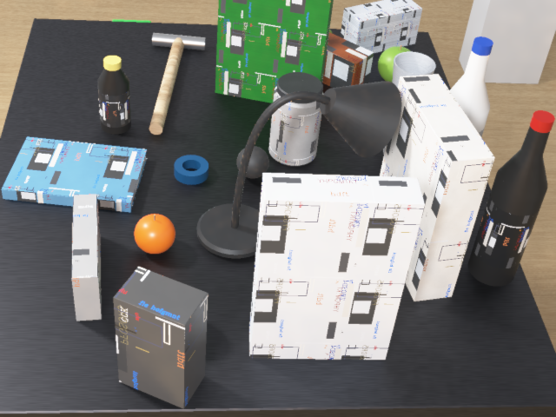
From the camera's point of view, is the bottle at (114, 97) or pixel (207, 35) farther away? pixel (207, 35)
From the camera's point of view, is pixel (116, 72) or the box at (86, 258) farther away? pixel (116, 72)
From the camera's point of view, is the ball at (255, 162) or pixel (70, 319) farther away? the ball at (255, 162)
How far is pixel (176, 143) from where the picture was taken? about 1.57 metres
At what distance from the camera does pixel (34, 197) appear? about 1.41 metres
Let me know the depth of pixel (339, 69). about 1.71 metres
In this picture, how far from the camera is pixel (208, 157)? about 1.55 metres
Between the box at (86, 258) and the bottle at (114, 97), what's the distance? about 0.41 metres
